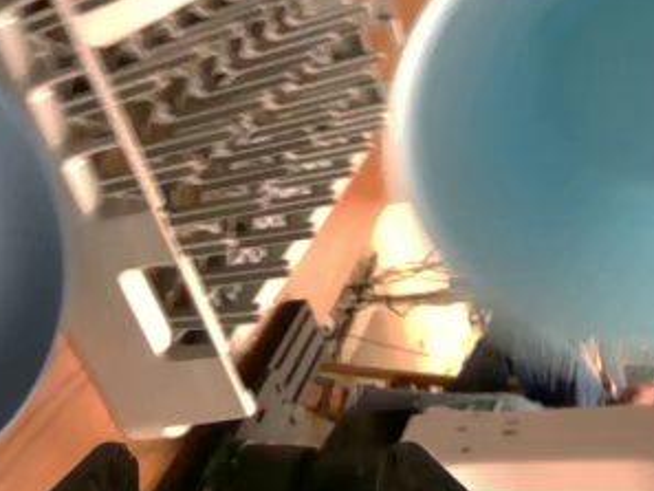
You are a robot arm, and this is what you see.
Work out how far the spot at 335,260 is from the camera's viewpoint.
79.4cm

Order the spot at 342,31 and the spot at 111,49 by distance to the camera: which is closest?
the spot at 111,49

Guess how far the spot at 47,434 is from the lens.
40.5cm

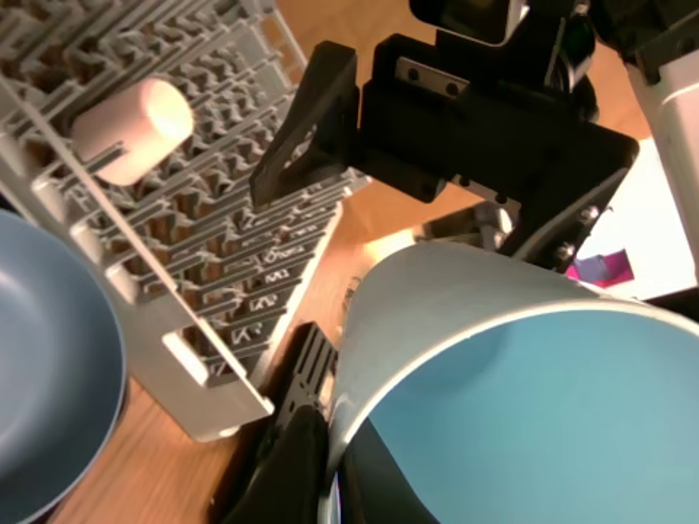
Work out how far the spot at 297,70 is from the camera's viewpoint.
72.7cm

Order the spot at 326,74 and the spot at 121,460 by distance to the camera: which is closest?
the spot at 326,74

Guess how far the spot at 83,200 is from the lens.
32.8cm

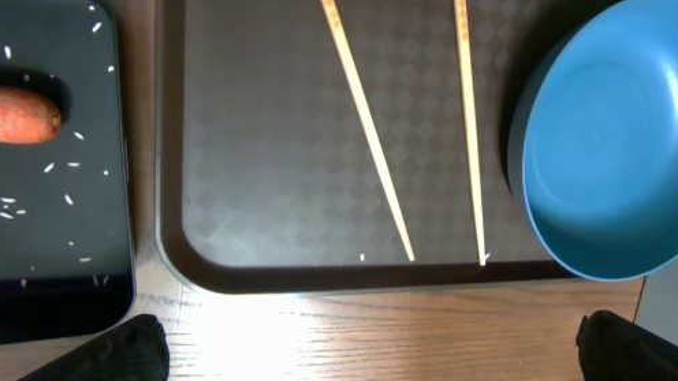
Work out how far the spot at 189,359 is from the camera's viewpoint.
30.8cm

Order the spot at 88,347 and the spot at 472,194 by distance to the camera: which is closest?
the spot at 88,347

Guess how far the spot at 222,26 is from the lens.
25.7cm

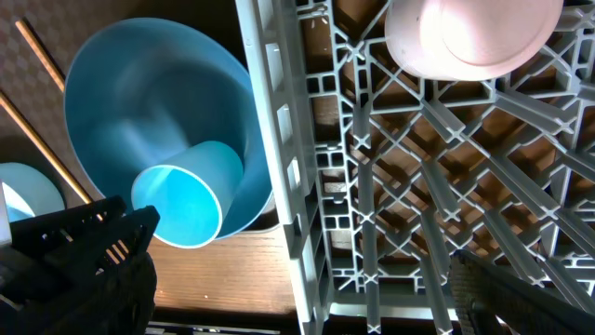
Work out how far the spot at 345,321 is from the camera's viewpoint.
36.6cm

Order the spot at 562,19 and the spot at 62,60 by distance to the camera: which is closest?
the spot at 562,19

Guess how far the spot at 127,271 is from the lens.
8.1cm

